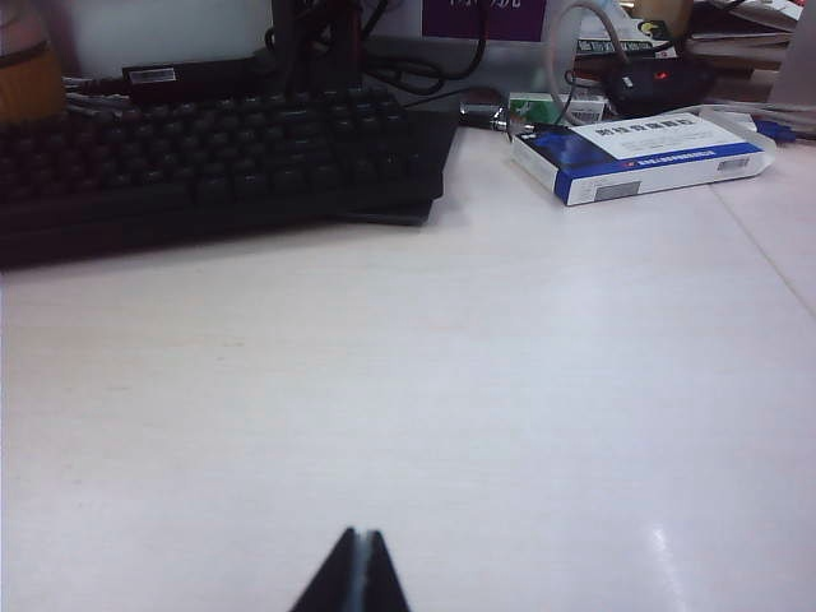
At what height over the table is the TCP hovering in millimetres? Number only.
121
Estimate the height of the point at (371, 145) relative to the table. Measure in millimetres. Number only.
44
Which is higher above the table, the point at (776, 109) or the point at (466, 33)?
point at (466, 33)
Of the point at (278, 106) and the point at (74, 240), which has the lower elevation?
point at (74, 240)
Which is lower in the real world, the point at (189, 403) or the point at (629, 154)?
point at (189, 403)
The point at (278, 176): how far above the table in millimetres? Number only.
42
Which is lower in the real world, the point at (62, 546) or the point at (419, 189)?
point at (62, 546)
